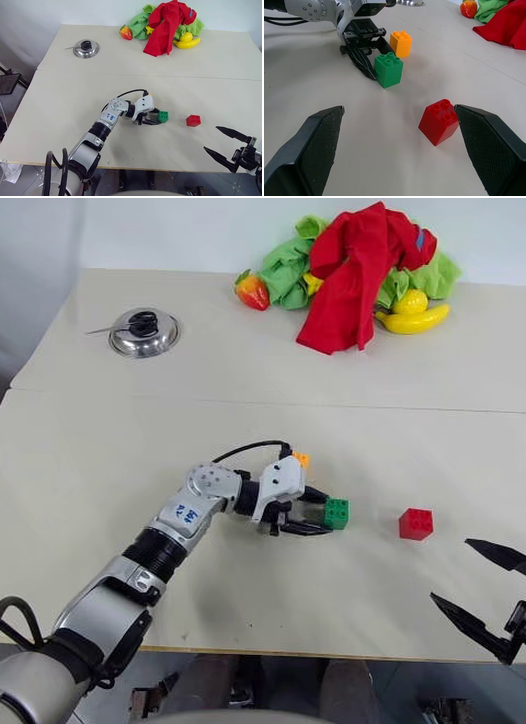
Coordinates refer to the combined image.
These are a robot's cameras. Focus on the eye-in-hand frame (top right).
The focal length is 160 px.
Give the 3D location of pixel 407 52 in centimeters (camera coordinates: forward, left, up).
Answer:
(31.5, -2.8, 8.7)

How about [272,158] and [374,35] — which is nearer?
[272,158]

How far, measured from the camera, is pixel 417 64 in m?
0.311

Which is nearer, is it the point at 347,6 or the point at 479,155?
the point at 479,155

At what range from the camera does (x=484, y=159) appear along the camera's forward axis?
72mm

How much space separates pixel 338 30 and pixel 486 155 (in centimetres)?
28.2

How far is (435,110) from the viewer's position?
0.177m

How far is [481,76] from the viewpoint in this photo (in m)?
0.309

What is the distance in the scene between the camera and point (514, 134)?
0.065m

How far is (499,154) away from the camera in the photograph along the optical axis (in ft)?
0.208

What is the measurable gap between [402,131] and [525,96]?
234 mm

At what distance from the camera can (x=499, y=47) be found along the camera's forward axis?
1.396 feet

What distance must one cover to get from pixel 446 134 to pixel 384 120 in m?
0.077

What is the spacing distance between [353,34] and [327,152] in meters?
0.223

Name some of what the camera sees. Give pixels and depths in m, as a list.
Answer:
- red cube [440, 120]: 0.172 m

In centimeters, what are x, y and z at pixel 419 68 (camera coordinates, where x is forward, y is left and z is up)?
(30.3, -5.0, 5.3)

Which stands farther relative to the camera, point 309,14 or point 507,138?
point 309,14

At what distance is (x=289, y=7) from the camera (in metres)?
0.264
